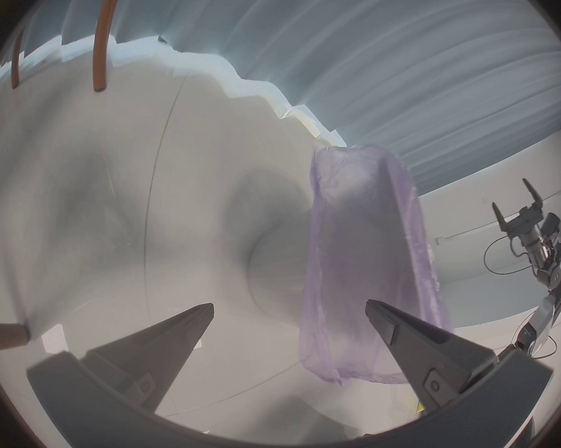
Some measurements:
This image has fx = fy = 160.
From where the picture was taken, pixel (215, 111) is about 32.2 cm away.
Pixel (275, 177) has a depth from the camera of 38.4 cm.
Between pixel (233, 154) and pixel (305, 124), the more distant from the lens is pixel (305, 124).
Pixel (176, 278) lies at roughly 19.2 cm from the camera.
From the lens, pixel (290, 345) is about 25.6 cm away.
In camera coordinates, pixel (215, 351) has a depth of 18.5 cm.
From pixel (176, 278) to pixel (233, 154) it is 25.7 cm.
